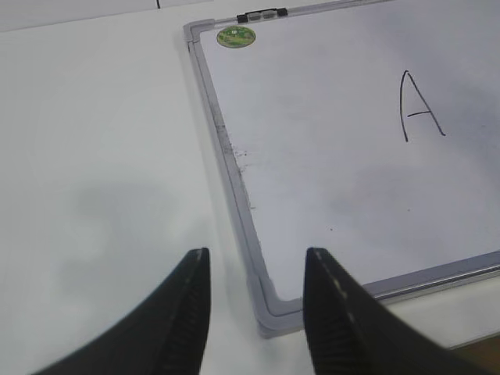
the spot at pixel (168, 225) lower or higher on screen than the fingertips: higher
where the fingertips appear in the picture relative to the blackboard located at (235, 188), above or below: below
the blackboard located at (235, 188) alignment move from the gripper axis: 0.7in to the left, then 2.8in down
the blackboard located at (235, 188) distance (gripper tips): 10.2in
